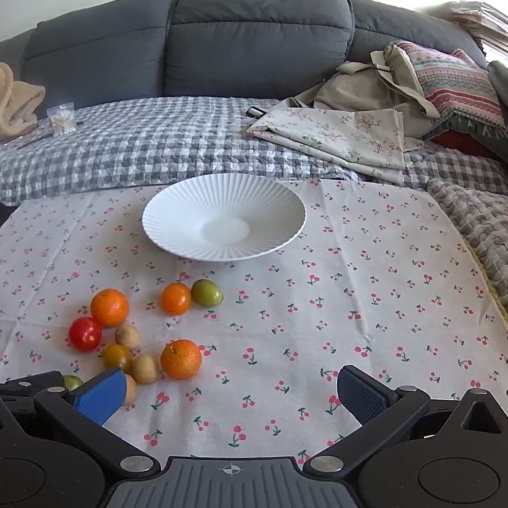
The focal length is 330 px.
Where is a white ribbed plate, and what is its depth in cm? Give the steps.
Position in the image: (218, 217)
Edge pixels: (142, 217), (305, 217)
Apparent span = 305 - 142 = 163 px
Real span ≈ 21.2 cm
Depth = focal length * real span / apparent span = 330 * 21.2 / 163 = 42.9 cm
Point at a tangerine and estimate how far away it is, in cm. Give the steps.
Position in the image: (180, 360)
Edge pixels: (160, 359), (201, 359)
Apparent span = 201 - 160 = 41 px
Real span ≈ 3.7 cm
Depth = focal length * real span / apparent span = 330 * 3.7 / 41 = 29.8 cm
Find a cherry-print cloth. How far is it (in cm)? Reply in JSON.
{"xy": [380, 287], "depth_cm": 36.3}
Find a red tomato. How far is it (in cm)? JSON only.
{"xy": [85, 331], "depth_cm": 30.0}
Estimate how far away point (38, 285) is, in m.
0.39
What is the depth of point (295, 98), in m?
0.78
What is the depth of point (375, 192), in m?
0.49
